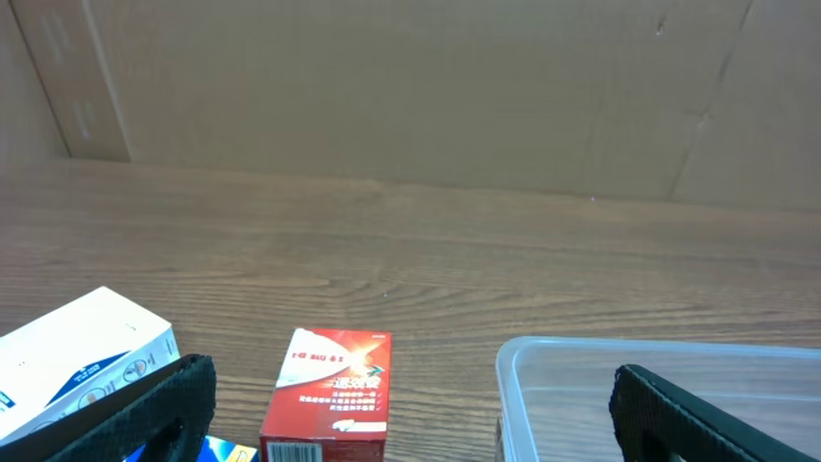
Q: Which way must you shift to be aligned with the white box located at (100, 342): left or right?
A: left
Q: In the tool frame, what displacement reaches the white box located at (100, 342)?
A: left by 8.0 inches; down by 4.4 inches; forward by 5.5 inches
